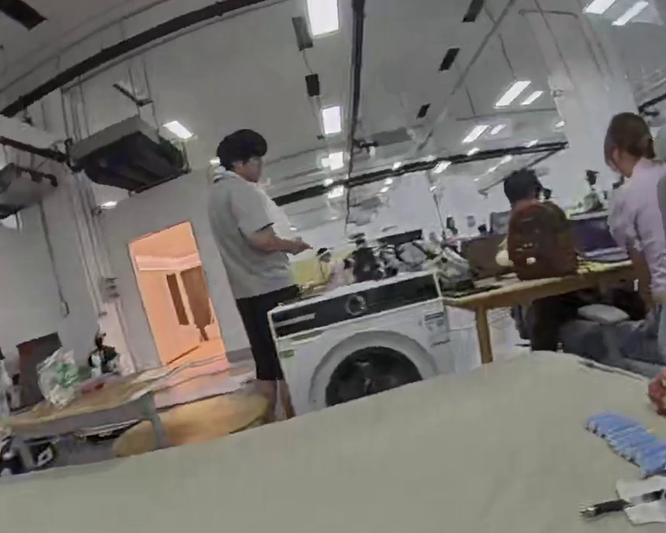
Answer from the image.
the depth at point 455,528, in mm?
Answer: 432 mm
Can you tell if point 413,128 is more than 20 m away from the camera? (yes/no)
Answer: no
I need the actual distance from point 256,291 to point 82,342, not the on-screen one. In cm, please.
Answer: 475.3 cm
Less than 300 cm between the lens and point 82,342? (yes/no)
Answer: no
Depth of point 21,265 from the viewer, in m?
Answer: 5.053 m
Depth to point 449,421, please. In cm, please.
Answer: 78.9 cm
